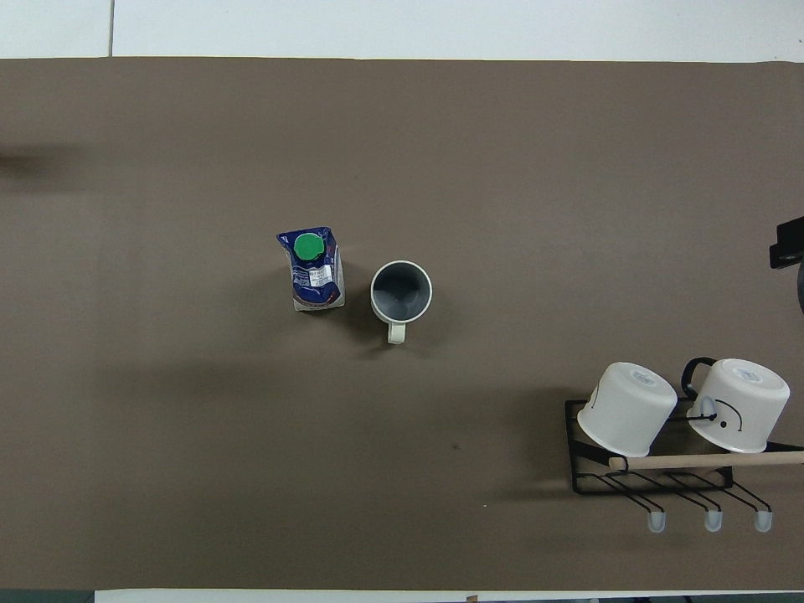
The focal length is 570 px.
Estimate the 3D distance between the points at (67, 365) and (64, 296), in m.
0.102
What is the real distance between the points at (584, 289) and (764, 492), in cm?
37.9
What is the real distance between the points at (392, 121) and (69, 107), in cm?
50.0
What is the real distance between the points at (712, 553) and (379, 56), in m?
0.883
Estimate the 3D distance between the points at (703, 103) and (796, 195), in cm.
20.0
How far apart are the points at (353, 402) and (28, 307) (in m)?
0.501
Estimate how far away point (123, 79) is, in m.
0.889
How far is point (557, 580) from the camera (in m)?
0.813
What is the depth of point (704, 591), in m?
0.810
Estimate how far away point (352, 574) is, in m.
0.814
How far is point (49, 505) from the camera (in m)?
0.814
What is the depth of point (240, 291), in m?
0.855
